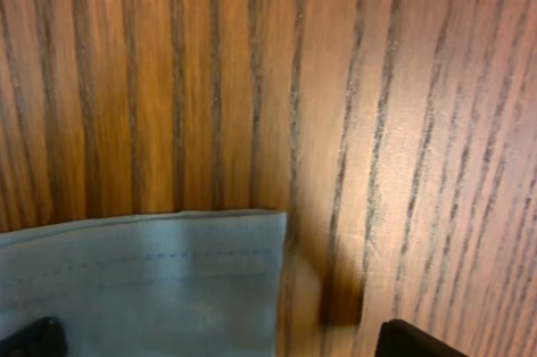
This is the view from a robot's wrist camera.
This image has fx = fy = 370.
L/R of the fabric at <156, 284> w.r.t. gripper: left
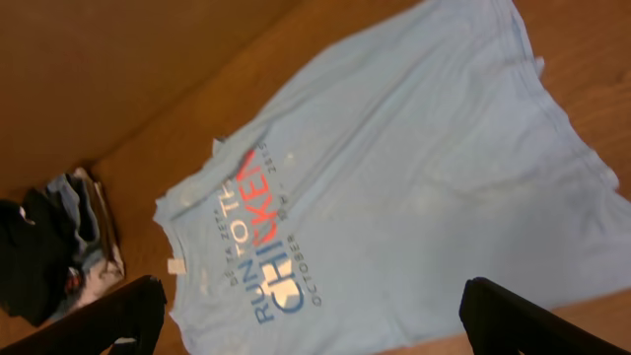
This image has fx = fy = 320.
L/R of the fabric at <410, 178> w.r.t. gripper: right
